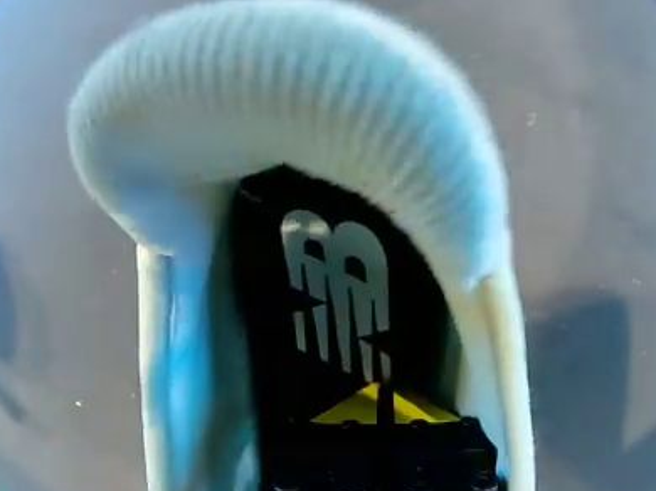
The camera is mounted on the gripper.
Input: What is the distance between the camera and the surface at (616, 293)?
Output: Around 12.2 cm.
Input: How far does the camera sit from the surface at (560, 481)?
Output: Around 11.9 cm.
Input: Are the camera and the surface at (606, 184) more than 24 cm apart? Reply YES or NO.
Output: NO.
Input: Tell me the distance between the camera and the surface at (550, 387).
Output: Around 12.4 cm.
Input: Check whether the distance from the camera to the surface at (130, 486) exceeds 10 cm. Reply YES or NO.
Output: YES.
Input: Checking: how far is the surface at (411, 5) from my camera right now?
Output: Around 14.3 cm.
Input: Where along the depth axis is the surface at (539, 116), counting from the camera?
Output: Around 13.2 cm.
